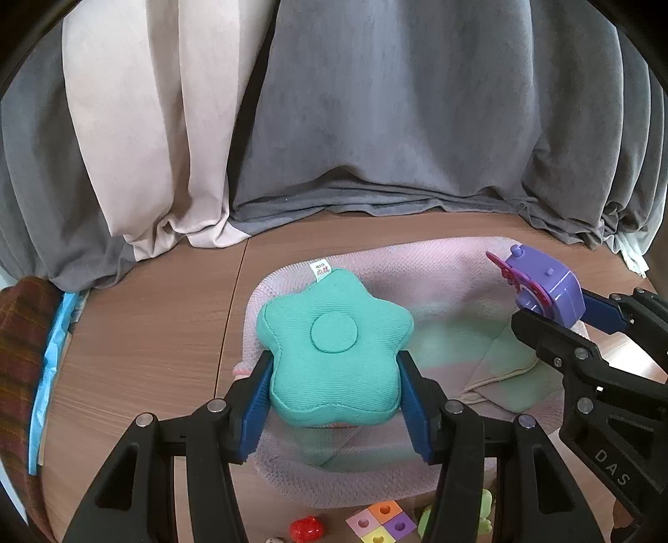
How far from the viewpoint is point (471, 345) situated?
21.6 cm

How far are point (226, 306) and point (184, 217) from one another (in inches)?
7.92

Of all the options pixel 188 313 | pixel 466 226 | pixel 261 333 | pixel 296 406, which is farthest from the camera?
pixel 466 226

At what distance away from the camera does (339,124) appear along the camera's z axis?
0.867ft

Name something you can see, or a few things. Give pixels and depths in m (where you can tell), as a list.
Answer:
- red toy [307,529]
- four-coloured square tile [382,524]
- wooden counter [159,318]: 0.298 m
- pink knitted basket [439,267]: 0.175 m
- teal star-shaped cushion [336,349]: 0.105 m

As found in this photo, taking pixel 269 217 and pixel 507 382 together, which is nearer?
pixel 507 382

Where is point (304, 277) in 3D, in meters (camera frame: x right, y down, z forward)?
(-0.020, -0.008, 0.169)

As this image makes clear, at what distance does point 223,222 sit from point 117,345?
25.6 cm

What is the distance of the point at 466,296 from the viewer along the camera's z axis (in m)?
0.19

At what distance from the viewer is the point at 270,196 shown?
1.223 feet

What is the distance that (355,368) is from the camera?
3.93 inches

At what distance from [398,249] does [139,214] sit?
0.33m

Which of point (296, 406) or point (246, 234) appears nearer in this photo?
point (296, 406)

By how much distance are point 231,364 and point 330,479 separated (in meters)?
0.19

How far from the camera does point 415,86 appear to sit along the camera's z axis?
271 millimetres

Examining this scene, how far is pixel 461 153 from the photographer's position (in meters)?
0.34

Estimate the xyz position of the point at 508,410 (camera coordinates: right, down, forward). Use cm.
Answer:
(15.5, 10.8, 17.3)

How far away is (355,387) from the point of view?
95mm
